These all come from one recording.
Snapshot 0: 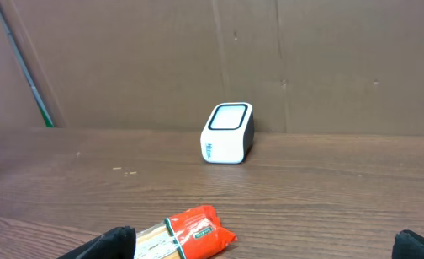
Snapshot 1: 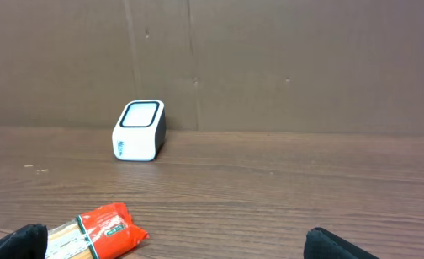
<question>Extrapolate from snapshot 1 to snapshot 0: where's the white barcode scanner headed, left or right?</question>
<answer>right</answer>
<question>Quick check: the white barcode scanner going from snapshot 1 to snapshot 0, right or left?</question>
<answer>right</answer>
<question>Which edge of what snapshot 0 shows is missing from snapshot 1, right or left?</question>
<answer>left</answer>
